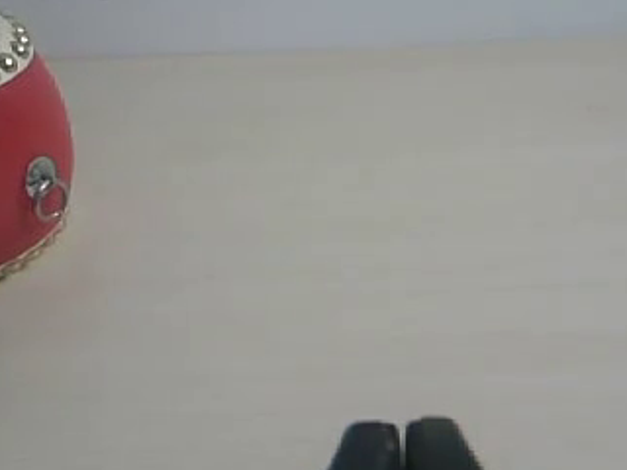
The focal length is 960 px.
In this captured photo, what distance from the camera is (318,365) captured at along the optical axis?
0.405 meters

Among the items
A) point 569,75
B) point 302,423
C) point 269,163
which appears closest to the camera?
point 302,423

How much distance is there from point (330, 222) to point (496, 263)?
0.296 feet

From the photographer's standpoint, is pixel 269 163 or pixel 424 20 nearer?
pixel 269 163

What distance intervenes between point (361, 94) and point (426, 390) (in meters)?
0.281

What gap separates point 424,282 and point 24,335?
0.586 ft

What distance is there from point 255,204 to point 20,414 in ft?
0.563

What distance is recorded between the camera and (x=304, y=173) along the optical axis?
53.9 centimetres

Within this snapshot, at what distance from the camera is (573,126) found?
22.52 inches

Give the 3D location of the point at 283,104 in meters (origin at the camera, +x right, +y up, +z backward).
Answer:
(-0.019, 0.083, -0.614)

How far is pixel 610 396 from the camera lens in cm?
37.7

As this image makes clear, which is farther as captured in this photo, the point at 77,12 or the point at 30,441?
the point at 77,12

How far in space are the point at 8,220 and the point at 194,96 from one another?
0.698ft

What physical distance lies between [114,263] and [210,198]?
0.070 meters

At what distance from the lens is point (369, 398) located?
1.268 ft

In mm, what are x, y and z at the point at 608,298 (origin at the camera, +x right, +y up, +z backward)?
(133, -29, -429)

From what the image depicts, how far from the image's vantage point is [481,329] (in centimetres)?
41.7

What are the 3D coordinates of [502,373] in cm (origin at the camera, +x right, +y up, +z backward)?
(7.8, -5.7, -39.3)

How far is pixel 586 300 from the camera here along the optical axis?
1.406ft

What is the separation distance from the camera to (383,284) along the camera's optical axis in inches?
17.67

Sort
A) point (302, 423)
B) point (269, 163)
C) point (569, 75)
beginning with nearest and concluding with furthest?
point (302, 423) < point (269, 163) < point (569, 75)

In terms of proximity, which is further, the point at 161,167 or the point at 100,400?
the point at 161,167

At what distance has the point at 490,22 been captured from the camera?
68.0cm
